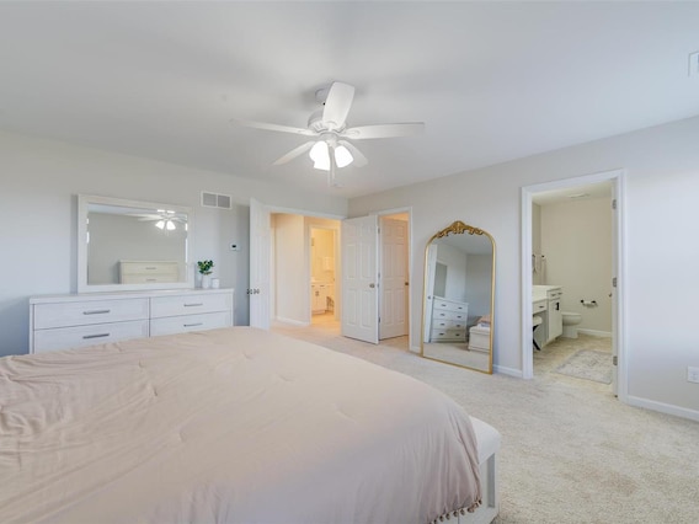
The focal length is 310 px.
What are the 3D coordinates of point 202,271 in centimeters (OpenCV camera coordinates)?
(-178, 11, 364)

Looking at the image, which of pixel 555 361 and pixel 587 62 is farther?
pixel 555 361

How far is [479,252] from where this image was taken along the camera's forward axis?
389cm

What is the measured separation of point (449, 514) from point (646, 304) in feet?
9.28

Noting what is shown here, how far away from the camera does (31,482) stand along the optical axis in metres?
0.68

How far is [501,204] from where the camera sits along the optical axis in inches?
144

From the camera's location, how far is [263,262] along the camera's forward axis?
13.0ft

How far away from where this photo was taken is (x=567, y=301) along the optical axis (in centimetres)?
581

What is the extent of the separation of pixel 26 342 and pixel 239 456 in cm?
328

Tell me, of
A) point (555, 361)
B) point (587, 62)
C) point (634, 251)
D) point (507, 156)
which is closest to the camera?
point (587, 62)

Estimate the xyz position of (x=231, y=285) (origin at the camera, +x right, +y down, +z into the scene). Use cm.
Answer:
(-156, 32, 399)

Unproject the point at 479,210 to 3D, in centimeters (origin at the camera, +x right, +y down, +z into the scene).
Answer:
(157, -62, 386)

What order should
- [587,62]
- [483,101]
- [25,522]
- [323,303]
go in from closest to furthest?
[25,522]
[587,62]
[483,101]
[323,303]

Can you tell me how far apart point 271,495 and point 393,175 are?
3797 millimetres

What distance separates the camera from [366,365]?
1.58 m

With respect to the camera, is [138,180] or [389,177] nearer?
[138,180]

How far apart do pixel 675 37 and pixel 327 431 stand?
258 cm

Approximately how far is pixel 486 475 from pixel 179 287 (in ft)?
11.2

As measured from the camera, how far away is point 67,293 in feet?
9.47

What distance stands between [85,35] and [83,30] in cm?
3

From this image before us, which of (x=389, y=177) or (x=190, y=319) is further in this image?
(x=389, y=177)

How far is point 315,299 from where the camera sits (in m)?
7.70

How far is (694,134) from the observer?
2.63 metres
